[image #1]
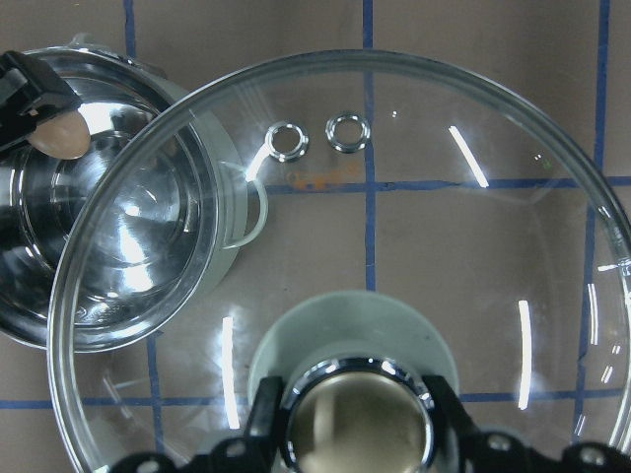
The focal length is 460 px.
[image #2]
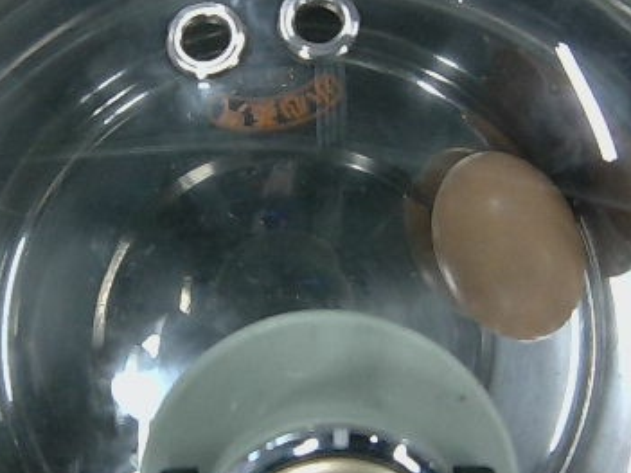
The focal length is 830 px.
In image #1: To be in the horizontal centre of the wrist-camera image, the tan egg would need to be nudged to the right.
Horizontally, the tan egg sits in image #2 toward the right.
